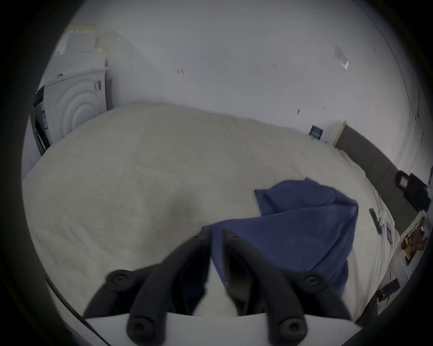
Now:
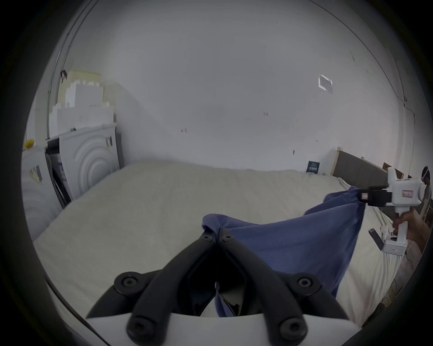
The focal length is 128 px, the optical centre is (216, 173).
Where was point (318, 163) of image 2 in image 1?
[321, 130]
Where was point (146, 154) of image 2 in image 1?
[137, 97]
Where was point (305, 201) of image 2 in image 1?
[309, 157]
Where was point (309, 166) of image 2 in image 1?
[312, 130]
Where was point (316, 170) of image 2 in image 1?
[318, 136]
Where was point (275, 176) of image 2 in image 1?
[276, 129]
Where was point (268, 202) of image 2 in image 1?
[269, 146]
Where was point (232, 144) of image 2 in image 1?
[233, 89]
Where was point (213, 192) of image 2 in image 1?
[205, 128]
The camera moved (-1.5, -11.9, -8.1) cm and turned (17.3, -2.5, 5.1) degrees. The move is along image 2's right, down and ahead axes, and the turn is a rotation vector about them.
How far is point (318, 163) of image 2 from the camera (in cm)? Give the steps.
In image 1: (321, 130)
Lens distortion: too large to triangulate
Depth by eye ~ 110.2 cm
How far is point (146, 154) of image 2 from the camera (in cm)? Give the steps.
In image 1: (137, 97)
Lens distortion: too large to triangulate
Depth by eye ~ 102.4 cm
